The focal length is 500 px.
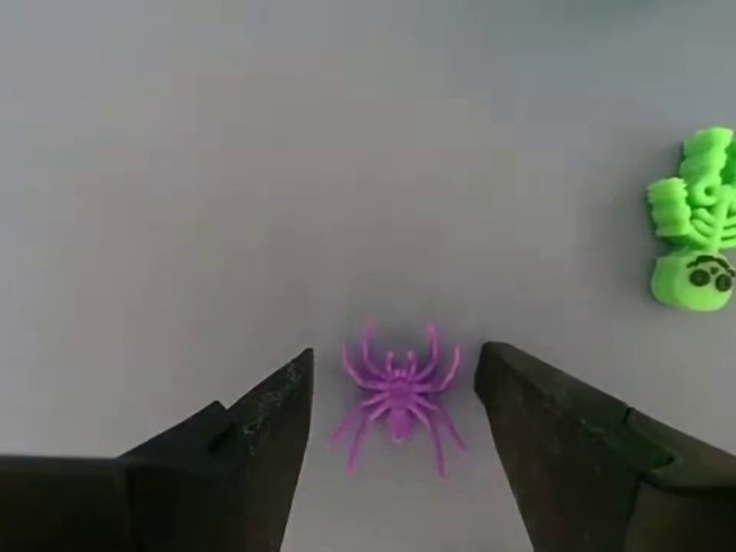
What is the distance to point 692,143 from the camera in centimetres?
9.0

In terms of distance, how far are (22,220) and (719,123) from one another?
0.14 meters

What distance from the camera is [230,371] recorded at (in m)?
0.10

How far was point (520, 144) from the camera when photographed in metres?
0.10

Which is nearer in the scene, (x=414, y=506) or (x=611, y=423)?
(x=611, y=423)

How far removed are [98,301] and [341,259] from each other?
51mm

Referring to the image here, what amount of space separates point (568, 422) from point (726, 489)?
26mm

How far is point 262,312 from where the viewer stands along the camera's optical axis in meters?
0.10

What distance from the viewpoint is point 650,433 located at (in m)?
0.07

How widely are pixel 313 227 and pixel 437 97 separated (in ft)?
0.11

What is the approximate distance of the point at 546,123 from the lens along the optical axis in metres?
0.10

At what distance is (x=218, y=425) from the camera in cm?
6.6

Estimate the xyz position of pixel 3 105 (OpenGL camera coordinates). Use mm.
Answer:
(-74, 35, -98)

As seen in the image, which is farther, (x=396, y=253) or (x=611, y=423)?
(x=396, y=253)

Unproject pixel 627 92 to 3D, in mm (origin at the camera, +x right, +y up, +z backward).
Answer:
(49, 34, -95)

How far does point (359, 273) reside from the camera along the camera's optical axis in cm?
9.8

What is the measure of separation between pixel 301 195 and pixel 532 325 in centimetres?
5.2

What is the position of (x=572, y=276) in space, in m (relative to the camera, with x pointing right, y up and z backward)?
(0.039, 0.000, -0.097)

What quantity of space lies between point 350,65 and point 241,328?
5.6cm

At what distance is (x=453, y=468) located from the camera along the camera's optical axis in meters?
0.10

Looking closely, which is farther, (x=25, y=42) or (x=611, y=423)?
(x=25, y=42)
